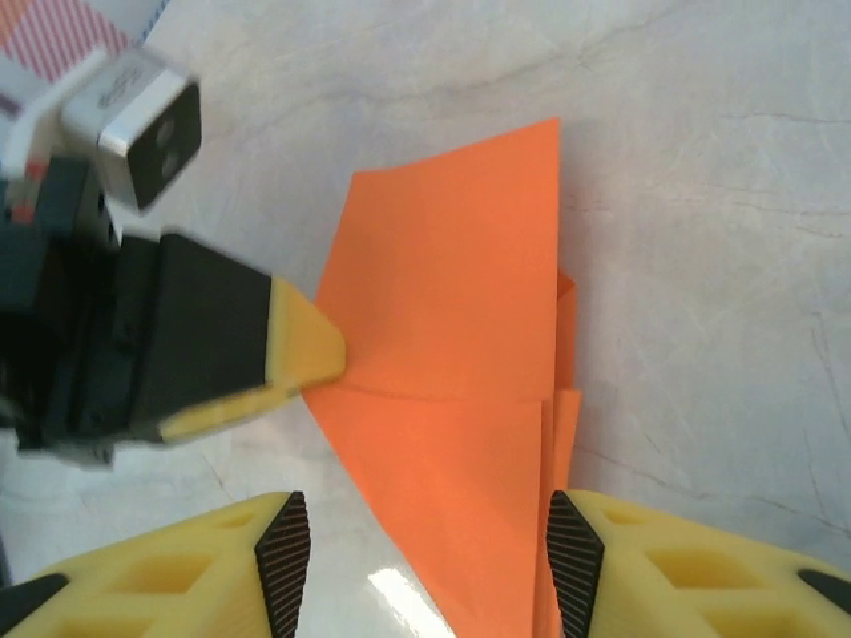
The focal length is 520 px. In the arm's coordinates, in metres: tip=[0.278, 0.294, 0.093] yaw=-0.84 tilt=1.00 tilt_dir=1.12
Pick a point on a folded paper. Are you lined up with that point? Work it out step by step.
Folded paper: pixel (459, 359)
Where the gripper would land if it went straight down: (567, 533)
Error right in the picture ~ -0.026 m
Error up in the picture ~ 0.056 m
Picture right, in the arm's axes = (cos(yaw), sin(yaw)) = (cos(-0.84), sin(-0.84)) = (0.667, -0.745)
Picture up, in the arm's axes = (-sin(yaw), cos(yaw)) = (0.745, 0.667)
Move = error right * picture right + error up * picture up = -0.026 * (0.667, -0.745) + 0.056 * (0.745, 0.667) = (0.024, 0.057) m
Target = tip + move = (0.278, 0.294) + (0.024, 0.057) = (0.302, 0.351) m
Length of the move = sqrt(0.024**2 + 0.057**2) = 0.062 m
Lined up (within 0.02 m)? 0.062 >= 0.02, so no
